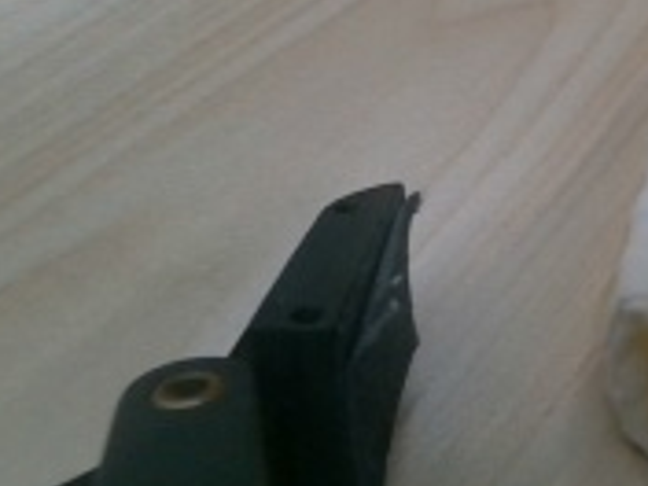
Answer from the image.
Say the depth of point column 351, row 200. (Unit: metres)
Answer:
0.098 m
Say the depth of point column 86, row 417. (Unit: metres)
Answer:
0.116 m
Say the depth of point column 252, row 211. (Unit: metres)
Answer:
0.129 m
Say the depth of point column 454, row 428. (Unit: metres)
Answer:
0.113 m
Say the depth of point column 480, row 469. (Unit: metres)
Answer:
0.111 m
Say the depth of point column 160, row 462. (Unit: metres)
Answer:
0.065 m
